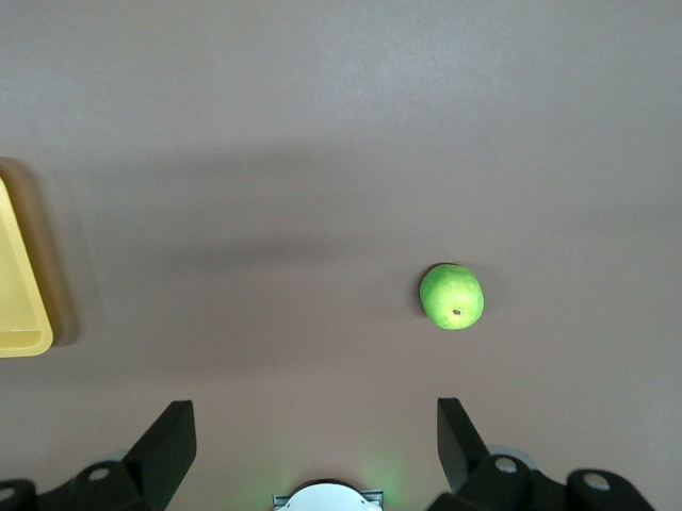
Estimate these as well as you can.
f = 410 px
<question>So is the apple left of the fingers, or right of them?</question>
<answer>Right, no doubt.</answer>
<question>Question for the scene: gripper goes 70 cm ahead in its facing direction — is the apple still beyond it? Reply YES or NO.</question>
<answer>NO</answer>
